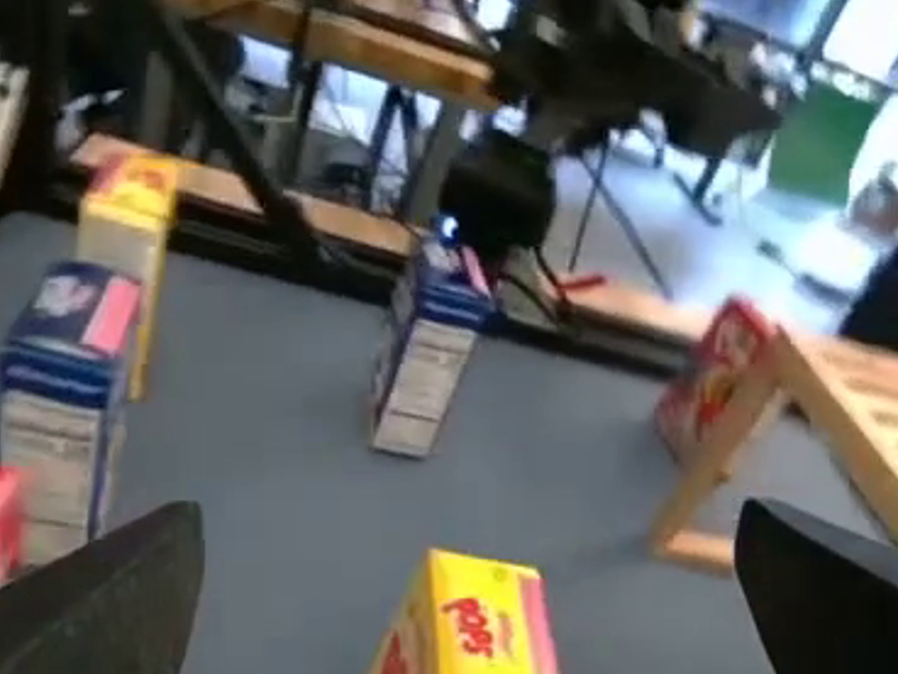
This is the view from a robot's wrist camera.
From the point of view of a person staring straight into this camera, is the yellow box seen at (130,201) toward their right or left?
right
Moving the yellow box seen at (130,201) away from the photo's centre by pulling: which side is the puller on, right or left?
left
